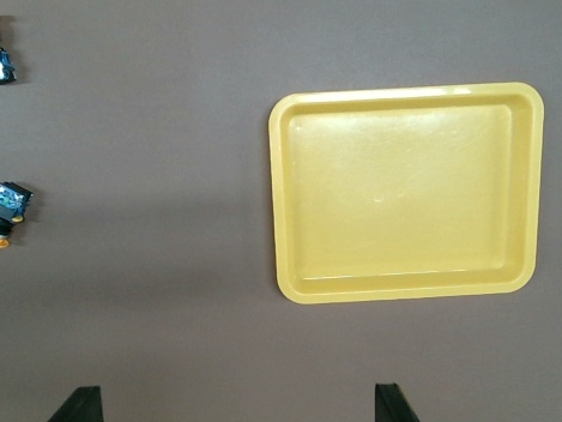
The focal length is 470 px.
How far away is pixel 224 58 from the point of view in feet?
1.874

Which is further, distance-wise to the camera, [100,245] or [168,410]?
[168,410]

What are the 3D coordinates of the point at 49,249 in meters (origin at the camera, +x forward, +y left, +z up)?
(0.606, 0.307, -0.052)

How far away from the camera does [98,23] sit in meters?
0.561

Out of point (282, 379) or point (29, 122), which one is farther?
point (282, 379)

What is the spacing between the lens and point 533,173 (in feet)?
1.899

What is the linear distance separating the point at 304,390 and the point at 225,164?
0.333 metres

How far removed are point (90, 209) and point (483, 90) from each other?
51.3 cm

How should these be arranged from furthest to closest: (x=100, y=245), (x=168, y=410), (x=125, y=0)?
(x=168, y=410) → (x=100, y=245) → (x=125, y=0)

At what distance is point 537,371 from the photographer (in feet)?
2.136

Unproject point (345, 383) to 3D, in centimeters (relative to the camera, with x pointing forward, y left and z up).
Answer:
(64.7, -9.1, -24.2)

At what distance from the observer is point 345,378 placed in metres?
0.646

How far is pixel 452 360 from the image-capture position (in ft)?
2.117

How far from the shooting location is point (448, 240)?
0.617 metres

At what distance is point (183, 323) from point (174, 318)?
0.015 m

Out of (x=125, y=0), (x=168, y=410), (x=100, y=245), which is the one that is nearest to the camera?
(x=125, y=0)

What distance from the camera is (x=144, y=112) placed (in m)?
0.579

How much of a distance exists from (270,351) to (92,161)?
0.347 m

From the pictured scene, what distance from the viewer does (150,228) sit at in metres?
0.604

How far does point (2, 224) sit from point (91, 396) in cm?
51.7

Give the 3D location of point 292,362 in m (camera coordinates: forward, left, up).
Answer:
(0.640, -0.017, -0.211)

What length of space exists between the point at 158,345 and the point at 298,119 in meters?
0.360
